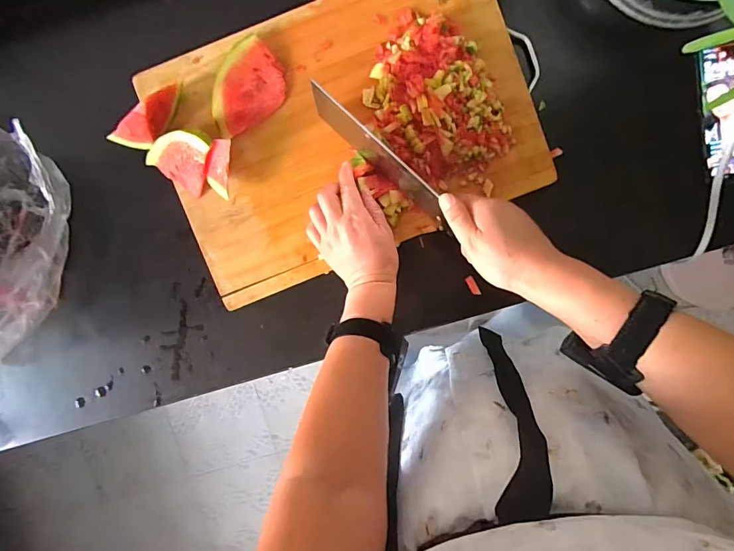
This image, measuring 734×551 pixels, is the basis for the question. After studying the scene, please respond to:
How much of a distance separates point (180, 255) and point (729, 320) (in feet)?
5.611

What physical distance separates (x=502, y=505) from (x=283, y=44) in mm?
502

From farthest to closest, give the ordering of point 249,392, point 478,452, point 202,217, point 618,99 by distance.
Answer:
1. point 249,392
2. point 618,99
3. point 202,217
4. point 478,452

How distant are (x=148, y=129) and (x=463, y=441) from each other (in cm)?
45.3

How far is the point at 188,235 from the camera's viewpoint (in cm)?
51.2

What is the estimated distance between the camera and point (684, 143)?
1.737 feet

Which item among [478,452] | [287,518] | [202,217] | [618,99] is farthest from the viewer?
[618,99]

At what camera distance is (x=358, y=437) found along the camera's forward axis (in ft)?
1.126

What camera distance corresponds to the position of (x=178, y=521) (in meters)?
1.435

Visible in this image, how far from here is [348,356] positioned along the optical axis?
0.392m

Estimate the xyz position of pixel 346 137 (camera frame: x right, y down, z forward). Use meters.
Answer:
(-0.025, -0.161, 0.492)

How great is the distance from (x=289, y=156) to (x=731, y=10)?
1.484ft

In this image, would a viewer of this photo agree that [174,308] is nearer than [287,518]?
No

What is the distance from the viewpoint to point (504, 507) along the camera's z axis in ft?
0.937

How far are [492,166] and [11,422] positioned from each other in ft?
2.322

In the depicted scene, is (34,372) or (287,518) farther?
(34,372)

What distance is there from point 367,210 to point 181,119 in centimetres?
25.0

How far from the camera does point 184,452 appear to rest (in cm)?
140.7

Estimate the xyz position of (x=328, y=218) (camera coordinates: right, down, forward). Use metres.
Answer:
(-0.043, -0.062, 0.462)

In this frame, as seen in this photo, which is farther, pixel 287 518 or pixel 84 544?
pixel 84 544

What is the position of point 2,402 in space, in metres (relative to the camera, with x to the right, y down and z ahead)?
(-0.482, 0.168, 0.554)

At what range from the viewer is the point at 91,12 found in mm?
645

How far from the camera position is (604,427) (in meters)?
0.337
